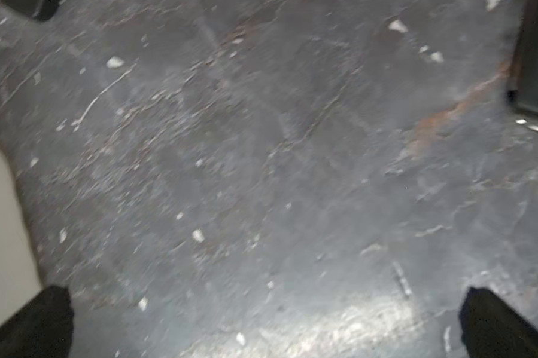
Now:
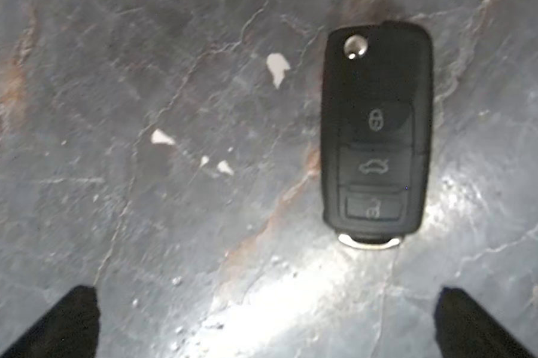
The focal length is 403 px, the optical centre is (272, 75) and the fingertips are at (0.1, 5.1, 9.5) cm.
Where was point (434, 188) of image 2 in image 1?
out of view
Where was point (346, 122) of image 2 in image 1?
out of view
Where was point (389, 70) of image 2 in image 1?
out of view
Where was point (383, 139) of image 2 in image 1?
out of view
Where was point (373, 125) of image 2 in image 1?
out of view
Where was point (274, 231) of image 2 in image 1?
[462, 111]
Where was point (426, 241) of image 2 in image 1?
out of view
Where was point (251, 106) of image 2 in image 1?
[467, 18]
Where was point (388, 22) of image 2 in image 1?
out of view
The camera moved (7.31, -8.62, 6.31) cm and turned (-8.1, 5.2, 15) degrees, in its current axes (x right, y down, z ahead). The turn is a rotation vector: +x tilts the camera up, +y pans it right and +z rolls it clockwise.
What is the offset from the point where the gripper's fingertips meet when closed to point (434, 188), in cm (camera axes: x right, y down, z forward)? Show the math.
In image 1: out of view, so can't triangulate
Depth by eye ≈ 13.9 cm
Right of the camera ≈ 5.6 cm
Down from the camera ≈ 3.7 cm
Offset = (right, down, depth) − fingertips = (5.6, 3.7, 13.9) − (0.1, 5.1, 9.5) = (5.5, -1.4, 4.4) cm
Would the fingertips close on that exact spot? no
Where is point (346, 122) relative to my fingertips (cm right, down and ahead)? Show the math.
In image 1: out of view, so can't triangulate
Depth by eye ≈ 12.0 cm
Right of the camera = (x − centre x) × depth / focal length = (346 − 272) × 12.0 / 403 = 2.2 cm
Down from the camera = (y − centre y) × depth / focal length = (122 − 75) × 12.0 / 403 = 1.4 cm
Offset = (right, down, depth) − fingertips = (2.2, 1.4, 12.0) − (0.1, 5.1, 9.5) = (2.1, -3.7, 2.5) cm
Would the fingertips close on that exact spot? no
